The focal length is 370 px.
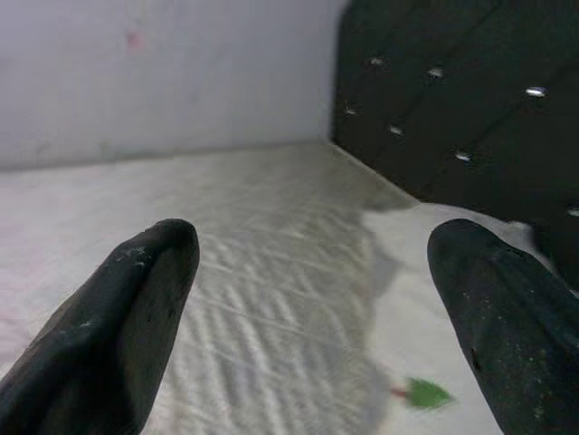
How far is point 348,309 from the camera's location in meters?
0.664

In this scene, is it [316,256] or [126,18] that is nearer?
[316,256]

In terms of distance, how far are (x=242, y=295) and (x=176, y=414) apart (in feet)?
0.784

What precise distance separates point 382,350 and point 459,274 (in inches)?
15.75

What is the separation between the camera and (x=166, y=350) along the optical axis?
83 millimetres

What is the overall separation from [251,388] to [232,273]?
26.4 centimetres

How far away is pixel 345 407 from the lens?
50.0 cm

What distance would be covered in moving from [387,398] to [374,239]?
0.332 metres

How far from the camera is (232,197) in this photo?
1026 millimetres

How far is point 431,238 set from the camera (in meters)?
0.104

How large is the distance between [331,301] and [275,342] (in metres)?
0.139

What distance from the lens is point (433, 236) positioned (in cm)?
10.3

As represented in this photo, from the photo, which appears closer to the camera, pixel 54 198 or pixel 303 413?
pixel 303 413

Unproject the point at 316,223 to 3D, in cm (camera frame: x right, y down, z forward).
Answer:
(6.1, 1.0, 91.8)

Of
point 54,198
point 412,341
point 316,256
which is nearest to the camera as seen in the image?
point 412,341

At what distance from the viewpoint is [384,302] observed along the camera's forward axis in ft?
1.680

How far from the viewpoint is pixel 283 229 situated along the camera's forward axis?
88.9 cm

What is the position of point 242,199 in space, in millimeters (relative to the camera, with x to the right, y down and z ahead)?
(-136, -53, 1011)

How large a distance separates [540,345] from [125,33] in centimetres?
129.4

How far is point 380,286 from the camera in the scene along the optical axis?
548mm

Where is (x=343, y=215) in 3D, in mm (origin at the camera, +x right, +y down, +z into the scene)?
(133, -10, 951)

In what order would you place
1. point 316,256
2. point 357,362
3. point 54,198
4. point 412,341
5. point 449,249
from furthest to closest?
point 54,198 → point 316,256 → point 357,362 → point 412,341 → point 449,249
